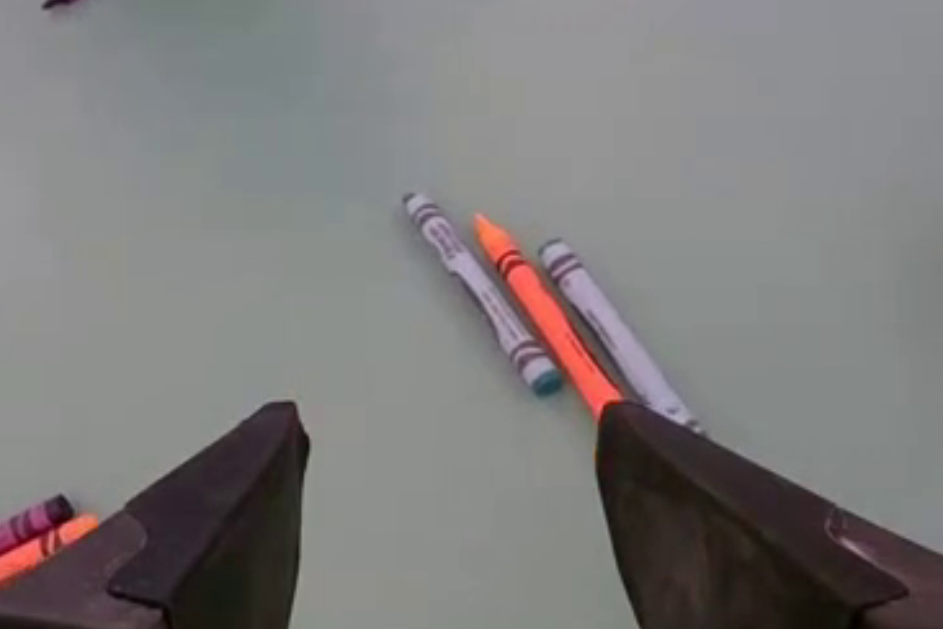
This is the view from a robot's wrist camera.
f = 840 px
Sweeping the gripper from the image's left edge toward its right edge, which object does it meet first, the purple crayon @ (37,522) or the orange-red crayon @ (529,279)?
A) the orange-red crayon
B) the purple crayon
B) the purple crayon
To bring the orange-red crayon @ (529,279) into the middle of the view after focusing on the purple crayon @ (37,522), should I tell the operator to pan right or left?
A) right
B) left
A) right
